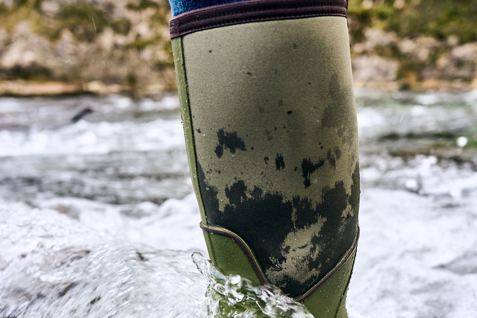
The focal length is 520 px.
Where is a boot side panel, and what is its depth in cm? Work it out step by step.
Position in the image: (276, 142)
Edges: (255, 24), (302, 294)
Size in pixels = sqrt((302 - 255)**2 + (294 - 24)**2) = 274 px
Actual size ~ 24.4 cm
Distance from the camera = focal length * actual size / size in pixels = 520 * 24.4 / 274 = 46.3 cm
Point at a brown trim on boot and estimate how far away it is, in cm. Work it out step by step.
Position in the image: (259, 11)
Edges: (168, 23), (345, 1)
Size in pixels = sqrt((345 - 168)**2 + (23 - 1)**2) = 178 px
Actual size ~ 14.8 cm
Distance from the camera = focal length * actual size / size in pixels = 520 * 14.8 / 178 = 43.2 cm
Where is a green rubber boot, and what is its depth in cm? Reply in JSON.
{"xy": [246, 225], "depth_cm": 47.8}
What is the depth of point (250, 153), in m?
0.453
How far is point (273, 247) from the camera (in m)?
0.485
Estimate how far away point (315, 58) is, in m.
0.443
